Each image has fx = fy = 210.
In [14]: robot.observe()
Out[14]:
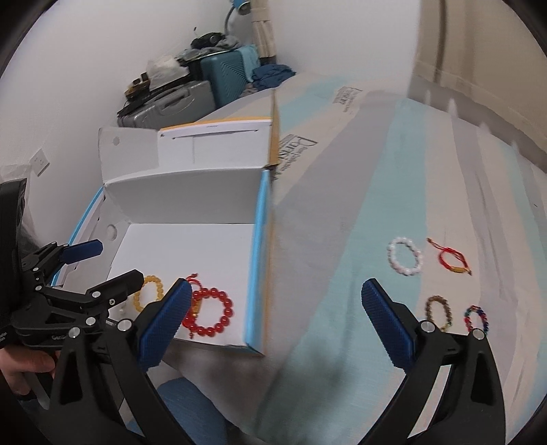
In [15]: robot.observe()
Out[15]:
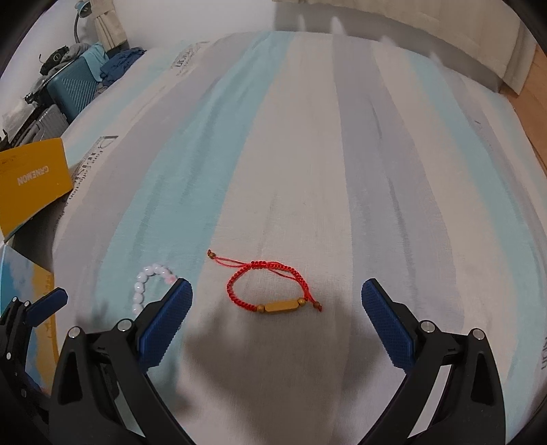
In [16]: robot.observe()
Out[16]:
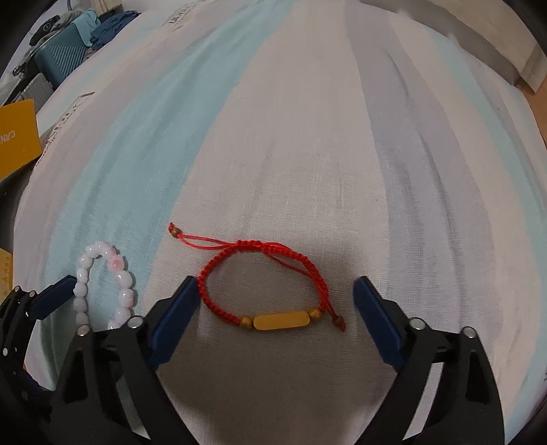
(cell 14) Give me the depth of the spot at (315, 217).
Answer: Roughly 37.9 centimetres
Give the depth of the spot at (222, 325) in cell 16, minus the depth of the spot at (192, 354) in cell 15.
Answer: -5.2 centimetres
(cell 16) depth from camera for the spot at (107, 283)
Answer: Roughly 10.1 centimetres
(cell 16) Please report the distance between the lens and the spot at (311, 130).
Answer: Roughly 15.9 centimetres
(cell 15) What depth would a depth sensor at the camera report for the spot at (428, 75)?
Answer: Roughly 45.5 centimetres
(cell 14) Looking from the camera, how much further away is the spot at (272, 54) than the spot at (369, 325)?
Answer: Roughly 70.5 centimetres
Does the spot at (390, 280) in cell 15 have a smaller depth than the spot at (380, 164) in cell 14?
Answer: Yes
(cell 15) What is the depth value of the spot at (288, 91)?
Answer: Roughly 37.0 centimetres
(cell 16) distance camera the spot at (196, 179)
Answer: Roughly 13.6 centimetres
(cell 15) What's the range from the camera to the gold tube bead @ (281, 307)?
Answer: Roughly 17.1 centimetres
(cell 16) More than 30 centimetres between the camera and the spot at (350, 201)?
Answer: No
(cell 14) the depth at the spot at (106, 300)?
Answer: Roughly 10.2 centimetres
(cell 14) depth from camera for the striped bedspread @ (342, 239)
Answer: Roughly 34.3 centimetres
